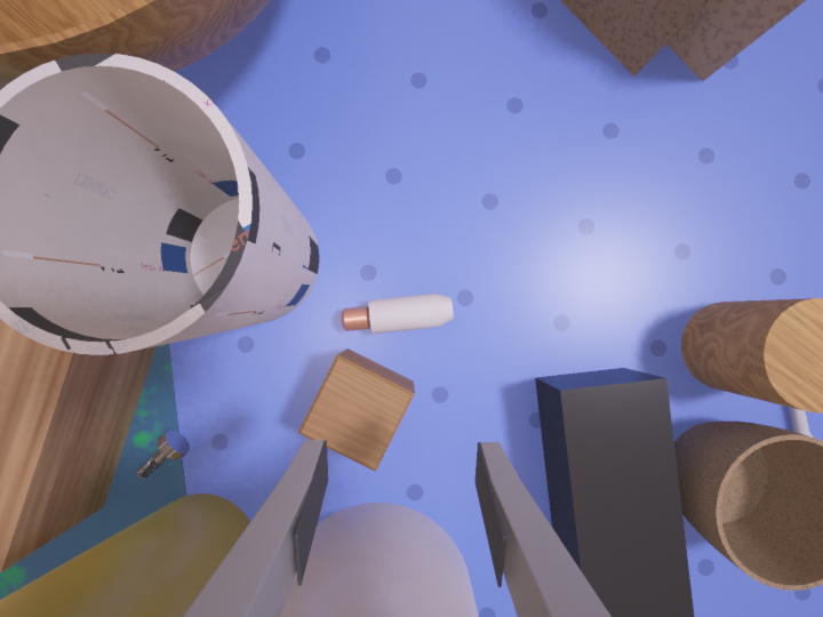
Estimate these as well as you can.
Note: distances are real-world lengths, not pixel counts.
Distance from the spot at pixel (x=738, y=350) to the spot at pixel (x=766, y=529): 9.7 cm
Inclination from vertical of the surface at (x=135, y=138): 3 degrees
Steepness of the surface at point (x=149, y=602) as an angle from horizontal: 84 degrees
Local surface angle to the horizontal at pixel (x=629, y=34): 80 degrees
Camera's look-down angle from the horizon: 89 degrees
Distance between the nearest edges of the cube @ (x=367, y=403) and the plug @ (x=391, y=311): 0.9 cm
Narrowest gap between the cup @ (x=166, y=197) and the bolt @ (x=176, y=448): 6.0 cm
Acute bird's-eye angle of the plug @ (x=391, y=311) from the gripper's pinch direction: 7 degrees
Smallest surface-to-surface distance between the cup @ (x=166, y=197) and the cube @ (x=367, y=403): 3.1 cm
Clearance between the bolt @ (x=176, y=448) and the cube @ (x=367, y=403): 6.3 cm
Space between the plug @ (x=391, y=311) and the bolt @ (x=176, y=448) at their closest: 9.7 cm
